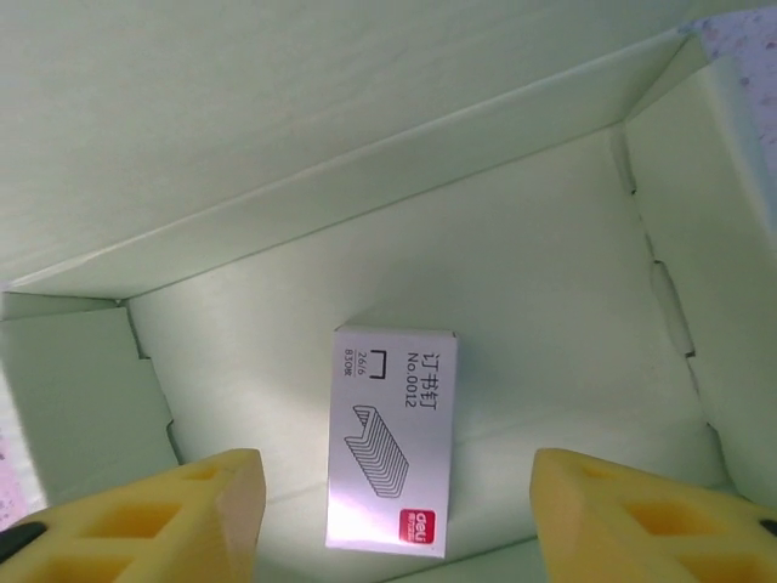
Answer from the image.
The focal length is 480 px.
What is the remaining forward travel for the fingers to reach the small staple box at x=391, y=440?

2 centimeters

